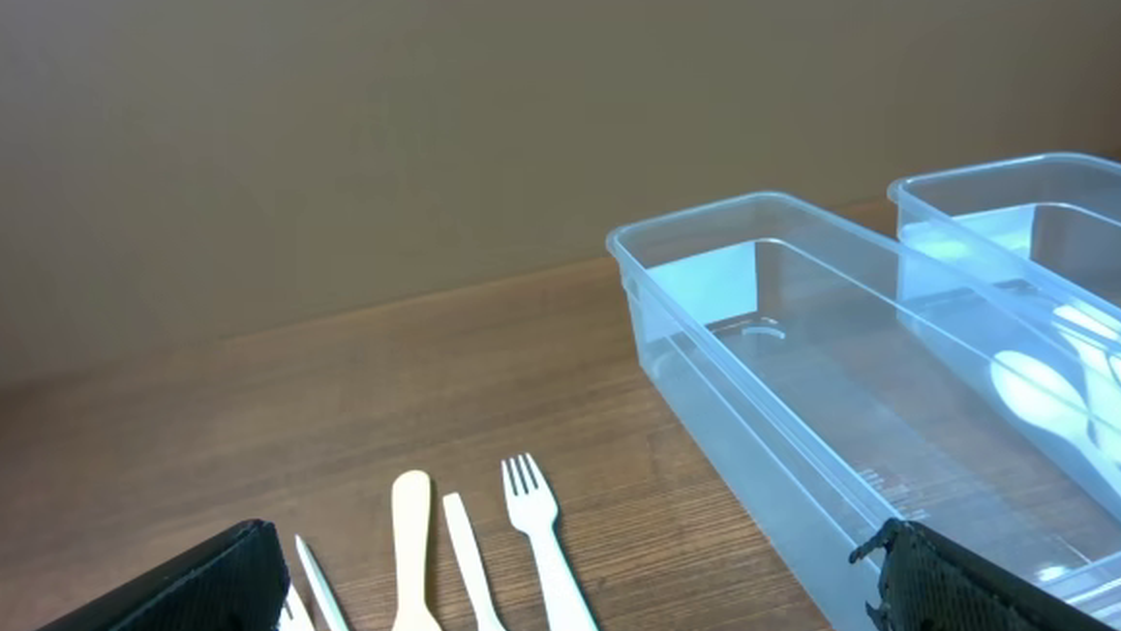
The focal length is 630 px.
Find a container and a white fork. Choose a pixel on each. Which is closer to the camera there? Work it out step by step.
Container: pixel (870, 388), depth ≈ 39.2 cm
White fork: pixel (577, 626), depth ≈ 28.1 cm
Compare the depths: 28.1 < 39.2
Closer to the camera: white fork
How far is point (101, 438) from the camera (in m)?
0.487
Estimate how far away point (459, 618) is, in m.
0.295
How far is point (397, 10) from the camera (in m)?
0.496
